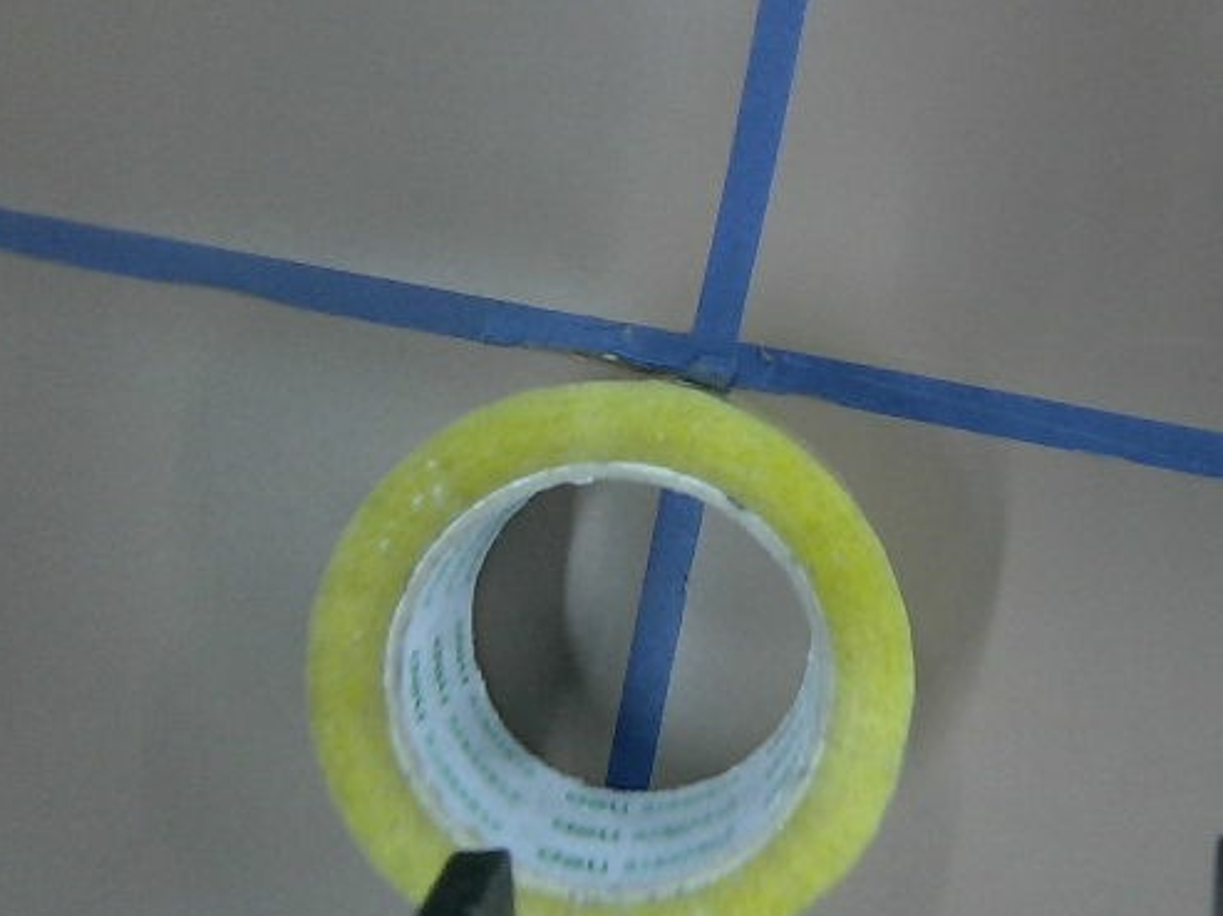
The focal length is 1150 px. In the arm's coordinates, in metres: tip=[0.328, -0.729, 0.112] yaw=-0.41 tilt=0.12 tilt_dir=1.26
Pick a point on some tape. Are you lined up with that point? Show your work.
Tape: at (671, 880)
Going straight down, the gripper lands at: (840, 765)
Offset right in the image ≈ -0.033 m
Offset up in the image ≈ -0.023 m
Image right, in the arm's axes = (cos(yaw), sin(yaw)) = (cos(-0.41), sin(-0.41)) = (0.917, -0.399)
Image up, in the arm's axes = (-sin(yaw), cos(yaw)) = (0.399, 0.917)
Move = offset right × image right + offset up × image up = -0.033 × (0.917, -0.399) + (-0.023) × (0.399, 0.917) = (-0.039, -0.008) m
Goal = tip + move = (0.328, -0.729) + (-0.039, -0.008) = (0.289, -0.737) m
Length of the move = √((-0.039)² + (-0.008)²) = 0.040 m
Lined up (within 0.02 m)? 0.040 ≥ 0.02, so no
